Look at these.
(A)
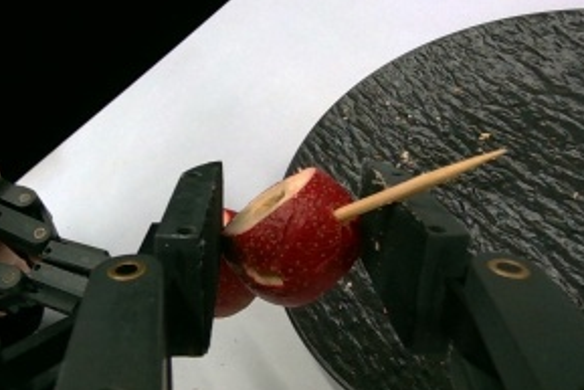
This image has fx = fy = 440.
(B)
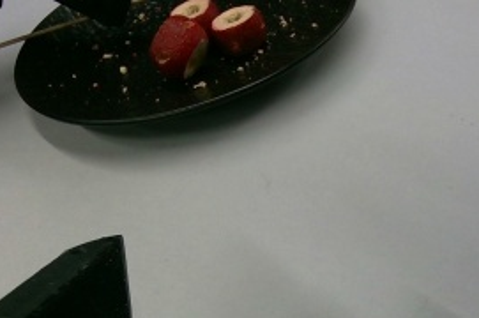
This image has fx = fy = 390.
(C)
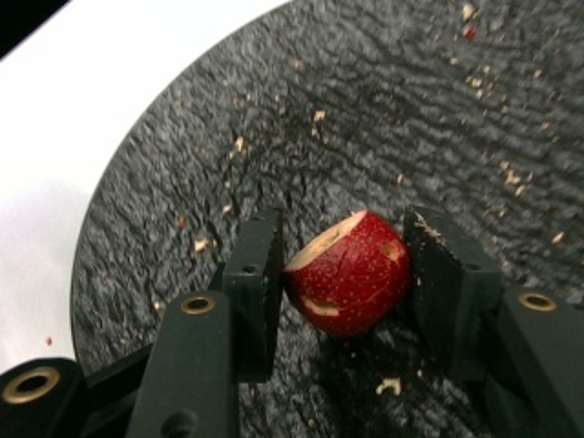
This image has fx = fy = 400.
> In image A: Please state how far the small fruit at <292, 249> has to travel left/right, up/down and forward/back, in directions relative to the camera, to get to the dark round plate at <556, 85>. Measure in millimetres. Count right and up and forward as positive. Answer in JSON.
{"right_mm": 132, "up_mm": 56, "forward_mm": 118}
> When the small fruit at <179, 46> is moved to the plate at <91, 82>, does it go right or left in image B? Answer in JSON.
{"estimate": "left"}
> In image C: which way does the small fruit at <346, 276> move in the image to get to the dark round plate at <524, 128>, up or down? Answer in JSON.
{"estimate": "up"}
